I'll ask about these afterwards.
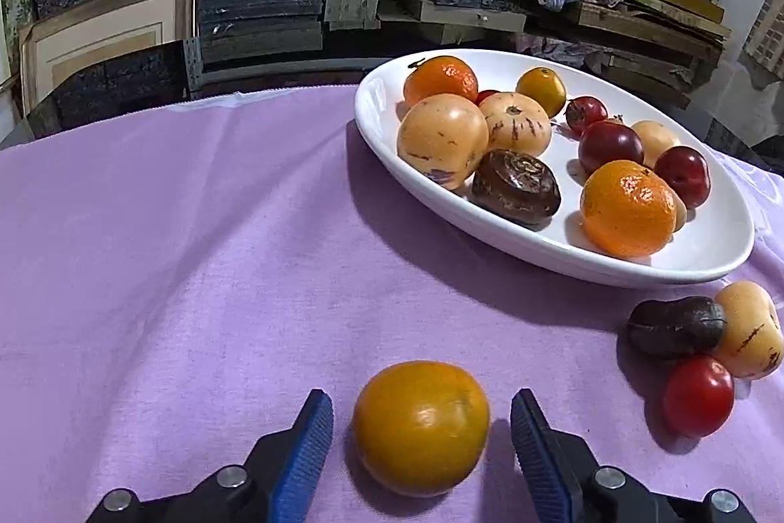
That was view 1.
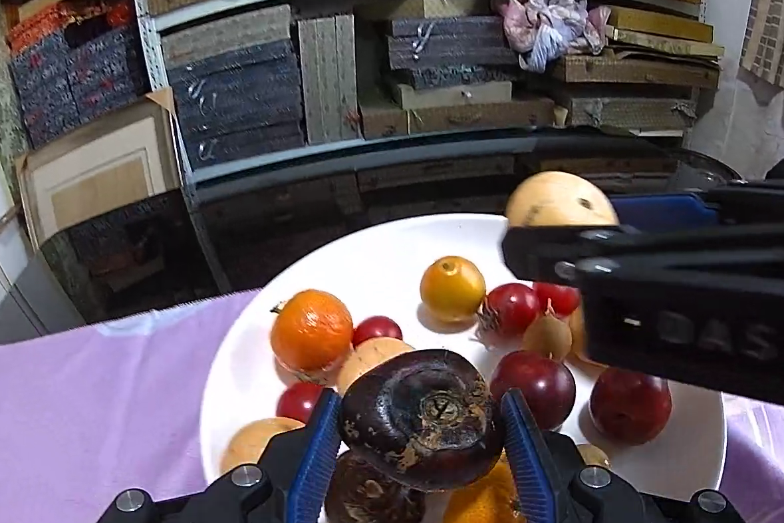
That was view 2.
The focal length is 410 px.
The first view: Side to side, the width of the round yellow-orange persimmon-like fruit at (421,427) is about 3.7 centimeters.
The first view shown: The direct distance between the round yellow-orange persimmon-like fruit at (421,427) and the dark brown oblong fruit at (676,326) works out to 10.1 centimeters.
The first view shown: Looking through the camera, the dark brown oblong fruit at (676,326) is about 12.9 centimeters away.
